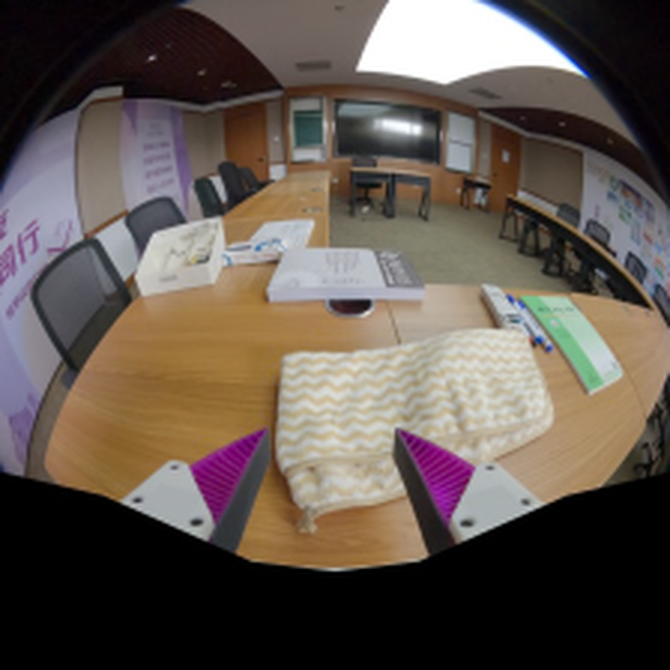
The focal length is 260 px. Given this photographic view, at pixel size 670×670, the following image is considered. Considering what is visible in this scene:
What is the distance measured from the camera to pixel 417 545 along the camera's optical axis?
0.165 m

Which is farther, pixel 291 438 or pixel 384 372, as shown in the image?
pixel 384 372

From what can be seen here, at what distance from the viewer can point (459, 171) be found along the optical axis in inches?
178.85

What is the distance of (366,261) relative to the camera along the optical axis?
0.539 m

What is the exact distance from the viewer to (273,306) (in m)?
0.458

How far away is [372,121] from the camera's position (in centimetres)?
389.8

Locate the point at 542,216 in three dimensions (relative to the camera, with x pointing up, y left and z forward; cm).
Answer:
(150.9, -267.3, 226.5)

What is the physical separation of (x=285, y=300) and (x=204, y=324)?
0.153 m

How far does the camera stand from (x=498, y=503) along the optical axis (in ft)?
0.208

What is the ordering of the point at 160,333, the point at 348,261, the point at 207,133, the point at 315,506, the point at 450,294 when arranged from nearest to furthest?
the point at 315,506 < the point at 160,333 < the point at 450,294 < the point at 348,261 < the point at 207,133

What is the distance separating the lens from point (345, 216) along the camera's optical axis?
3.645 m

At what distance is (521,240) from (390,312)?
3.760 metres

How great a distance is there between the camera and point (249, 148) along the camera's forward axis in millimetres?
4260

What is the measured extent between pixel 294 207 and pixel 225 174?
1.558 metres

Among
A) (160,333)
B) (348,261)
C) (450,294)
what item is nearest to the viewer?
(160,333)

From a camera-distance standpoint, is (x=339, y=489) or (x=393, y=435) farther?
(x=393, y=435)

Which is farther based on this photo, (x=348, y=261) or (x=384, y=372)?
(x=348, y=261)

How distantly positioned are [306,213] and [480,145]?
19.799ft

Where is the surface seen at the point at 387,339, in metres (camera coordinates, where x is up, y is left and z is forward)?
(-0.008, -0.077, 0.385)

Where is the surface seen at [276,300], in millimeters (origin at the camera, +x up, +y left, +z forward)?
(61, 107, 467)

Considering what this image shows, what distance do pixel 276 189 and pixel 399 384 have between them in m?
1.751

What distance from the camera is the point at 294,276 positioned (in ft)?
1.595

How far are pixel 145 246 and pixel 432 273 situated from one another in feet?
7.216
